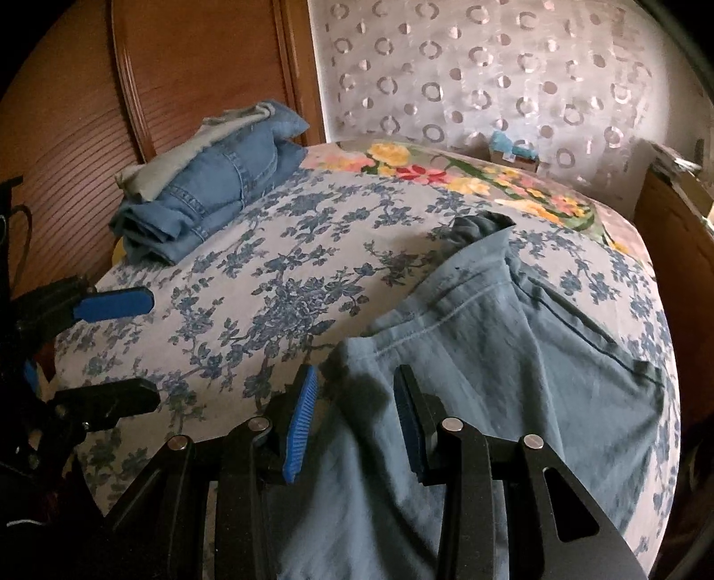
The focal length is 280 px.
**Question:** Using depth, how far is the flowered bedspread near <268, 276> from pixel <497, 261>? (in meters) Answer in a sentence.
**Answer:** The estimated distance from pixel <497, 261> to the flowered bedspread near <268, 276> is 0.192 meters.

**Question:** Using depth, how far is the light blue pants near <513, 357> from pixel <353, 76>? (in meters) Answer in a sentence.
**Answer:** The estimated distance from pixel <353, 76> to the light blue pants near <513, 357> is 2.134 meters.

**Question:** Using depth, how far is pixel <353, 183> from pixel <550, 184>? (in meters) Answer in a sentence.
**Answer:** The estimated distance from pixel <550, 184> to pixel <353, 183> is 1.071 meters.

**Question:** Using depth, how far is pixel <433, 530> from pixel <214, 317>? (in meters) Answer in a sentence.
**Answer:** The estimated distance from pixel <214, 317> to pixel <433, 530> is 0.216 meters.

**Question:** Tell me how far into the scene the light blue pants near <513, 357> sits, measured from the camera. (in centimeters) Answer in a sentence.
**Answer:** The light blue pants near <513, 357> has a depth from the camera of 15.0 centimeters.

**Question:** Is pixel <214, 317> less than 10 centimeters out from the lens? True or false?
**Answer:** False.

